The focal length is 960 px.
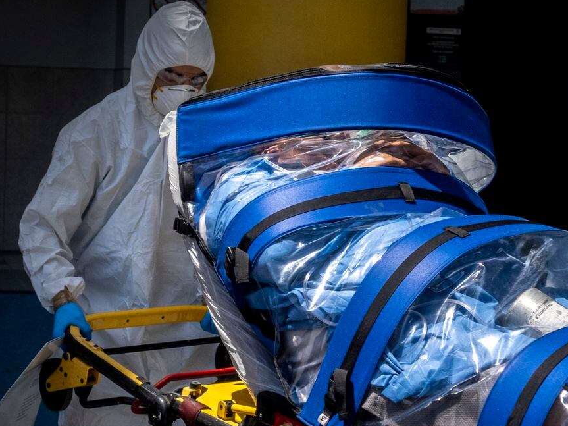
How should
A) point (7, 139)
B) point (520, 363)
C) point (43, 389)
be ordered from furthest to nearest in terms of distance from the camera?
point (7, 139), point (43, 389), point (520, 363)

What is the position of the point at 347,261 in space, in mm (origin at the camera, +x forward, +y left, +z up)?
(1677, -111, -86)

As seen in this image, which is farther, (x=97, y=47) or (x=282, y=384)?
(x=97, y=47)

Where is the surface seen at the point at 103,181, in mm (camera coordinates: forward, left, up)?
(2669, 491, 87)

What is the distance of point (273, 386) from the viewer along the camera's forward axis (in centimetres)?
181

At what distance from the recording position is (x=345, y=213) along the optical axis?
1.75 m

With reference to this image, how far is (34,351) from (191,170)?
3121mm

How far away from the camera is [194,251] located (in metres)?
2.08

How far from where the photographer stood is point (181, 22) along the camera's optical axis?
2.57m

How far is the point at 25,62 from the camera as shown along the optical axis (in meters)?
7.07

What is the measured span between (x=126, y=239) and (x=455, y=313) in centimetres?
132

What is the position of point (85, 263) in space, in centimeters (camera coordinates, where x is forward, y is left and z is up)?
(275, 56, -14)

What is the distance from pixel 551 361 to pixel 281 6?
9.16ft

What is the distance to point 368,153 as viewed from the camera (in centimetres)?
193

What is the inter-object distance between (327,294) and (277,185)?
30cm

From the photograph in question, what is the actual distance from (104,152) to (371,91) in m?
0.99

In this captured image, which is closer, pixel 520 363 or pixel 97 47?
pixel 520 363

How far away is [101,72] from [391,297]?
591 cm

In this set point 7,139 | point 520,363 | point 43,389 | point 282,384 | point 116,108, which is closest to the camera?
point 520,363

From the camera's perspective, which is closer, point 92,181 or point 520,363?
point 520,363

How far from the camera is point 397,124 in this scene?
1936mm

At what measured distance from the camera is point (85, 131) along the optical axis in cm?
264

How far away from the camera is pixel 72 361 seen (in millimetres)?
2277
